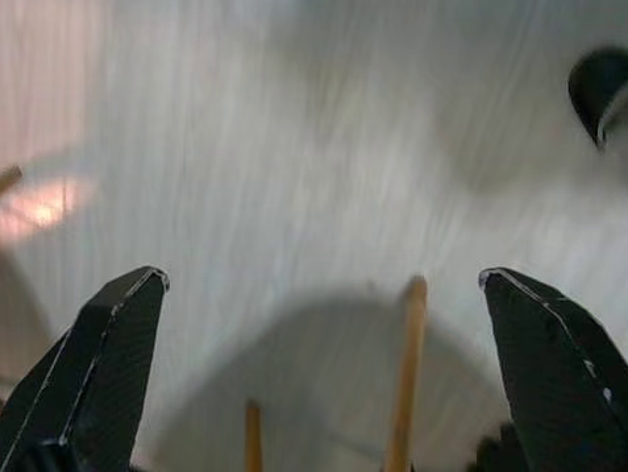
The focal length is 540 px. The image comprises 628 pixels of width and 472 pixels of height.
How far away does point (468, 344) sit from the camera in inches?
27.15

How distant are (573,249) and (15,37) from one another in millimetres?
783

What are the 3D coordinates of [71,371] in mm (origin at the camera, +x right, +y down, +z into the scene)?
(-34, 19, 75)

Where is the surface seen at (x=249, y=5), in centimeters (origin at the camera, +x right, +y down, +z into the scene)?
(-7.6, -26.9, 61.6)

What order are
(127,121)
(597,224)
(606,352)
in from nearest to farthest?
(606,352) < (597,224) < (127,121)

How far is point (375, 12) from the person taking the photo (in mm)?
582

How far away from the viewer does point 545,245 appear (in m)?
0.620

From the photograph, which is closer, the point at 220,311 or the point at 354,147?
the point at 354,147

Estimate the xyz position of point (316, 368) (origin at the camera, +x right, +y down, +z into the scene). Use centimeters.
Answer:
(0.3, 19.1, 78.6)

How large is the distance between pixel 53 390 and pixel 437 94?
579 mm

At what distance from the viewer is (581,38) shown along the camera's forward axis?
540 mm

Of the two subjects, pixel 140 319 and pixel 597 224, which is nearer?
pixel 140 319

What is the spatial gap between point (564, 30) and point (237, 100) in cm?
37.0

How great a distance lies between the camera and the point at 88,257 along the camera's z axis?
0.827 metres

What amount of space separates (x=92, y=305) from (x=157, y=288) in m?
0.021

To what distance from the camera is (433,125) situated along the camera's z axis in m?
0.609

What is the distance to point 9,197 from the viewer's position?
83.4 centimetres

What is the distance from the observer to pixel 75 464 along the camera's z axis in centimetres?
6.9

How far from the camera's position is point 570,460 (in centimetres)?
8.1

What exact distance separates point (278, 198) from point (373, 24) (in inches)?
9.51

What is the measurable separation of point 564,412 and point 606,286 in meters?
0.606

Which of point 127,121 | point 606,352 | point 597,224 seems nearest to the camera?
point 606,352
